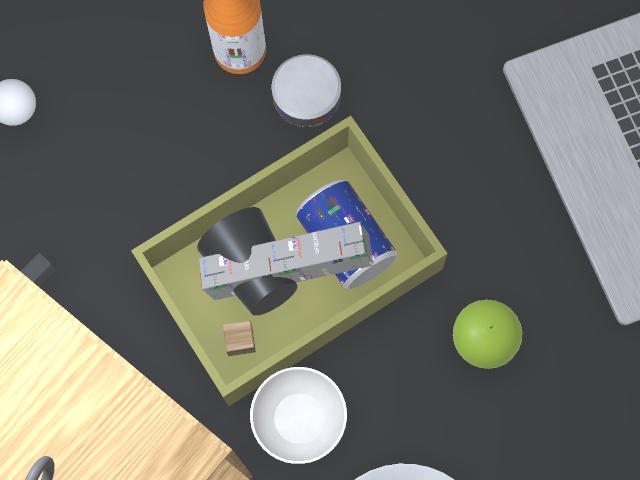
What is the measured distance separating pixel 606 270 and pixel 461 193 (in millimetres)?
195

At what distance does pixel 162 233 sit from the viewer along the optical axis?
1.427m

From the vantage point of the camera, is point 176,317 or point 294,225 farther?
point 294,225

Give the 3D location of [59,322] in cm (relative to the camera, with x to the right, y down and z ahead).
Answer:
(-24.6, 7.8, 117.9)

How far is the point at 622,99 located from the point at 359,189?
13.49 inches

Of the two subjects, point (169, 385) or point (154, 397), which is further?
point (169, 385)

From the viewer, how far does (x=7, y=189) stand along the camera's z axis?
4.994 feet

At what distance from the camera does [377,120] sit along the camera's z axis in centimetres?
154.0

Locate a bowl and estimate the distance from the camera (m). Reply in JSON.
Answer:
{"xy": [298, 415], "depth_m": 1.440}

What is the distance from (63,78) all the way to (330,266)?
43.9 centimetres

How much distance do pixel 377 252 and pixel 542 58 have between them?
34.4 cm

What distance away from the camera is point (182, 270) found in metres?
1.489

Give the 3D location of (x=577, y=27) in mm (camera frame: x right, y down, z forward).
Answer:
(324, -268, 1570)

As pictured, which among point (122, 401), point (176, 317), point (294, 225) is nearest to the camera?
point (122, 401)

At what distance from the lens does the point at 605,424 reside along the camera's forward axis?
4.713ft

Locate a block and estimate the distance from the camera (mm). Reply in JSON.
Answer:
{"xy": [239, 338], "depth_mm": 1433}

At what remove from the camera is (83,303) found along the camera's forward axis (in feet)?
4.865

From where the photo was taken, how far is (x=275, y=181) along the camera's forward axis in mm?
1480

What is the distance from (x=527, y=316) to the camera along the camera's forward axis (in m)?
1.472
